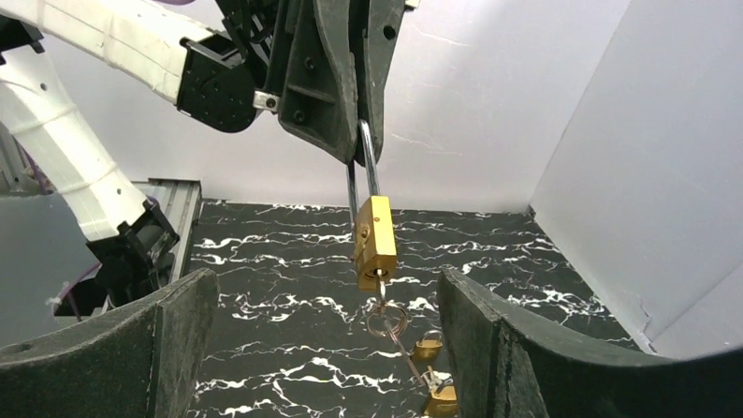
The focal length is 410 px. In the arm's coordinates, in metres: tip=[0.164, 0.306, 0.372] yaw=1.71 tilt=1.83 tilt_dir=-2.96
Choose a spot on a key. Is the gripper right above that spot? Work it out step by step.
Key: pixel (421, 381)
Spot straight below the gripper: below the picture
Offset right in the picture ≈ 0.166 m
Offset up in the picture ≈ 0.206 m
Picture right, in the arm's axes = (cos(yaw), sin(yaw)) = (cos(1.71), sin(1.71)) = (-0.139, 0.990)
Picture up, in the arm's axes = (-sin(yaw), cos(yaw)) = (-0.990, -0.139)
Move = offset right × picture right + offset up × picture up = 0.166 × (-0.139, 0.990) + 0.206 × (-0.990, -0.139) = (-0.227, 0.136) m
Target = tip + move = (0.164, 0.306) + (-0.227, 0.136) = (-0.063, 0.442) m
Distance to move = √((-0.227)² + 0.136²) = 0.265 m
Lined up (within 0.02 m)? 0.265 ≥ 0.02, so no
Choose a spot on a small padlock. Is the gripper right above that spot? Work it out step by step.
Small padlock: pixel (427, 349)
Spot straight below the gripper: below the picture
Offset right in the picture ≈ 0.170 m
Offset up in the picture ≈ 0.236 m
Picture right, in the arm's axes = (cos(yaw), sin(yaw)) = (cos(1.71), sin(1.71)) = (-0.139, 0.990)
Picture up, in the arm's axes = (-sin(yaw), cos(yaw)) = (-0.990, -0.139)
Move = offset right × picture right + offset up × picture up = 0.170 × (-0.139, 0.990) + 0.236 × (-0.990, -0.139) = (-0.257, 0.135) m
Target = tip + move = (0.164, 0.306) + (-0.257, 0.135) = (-0.093, 0.441) m
Distance to move = √((-0.257)² + 0.135²) = 0.290 m
Lined up (within 0.02 m)? 0.290 ≥ 0.02, so no
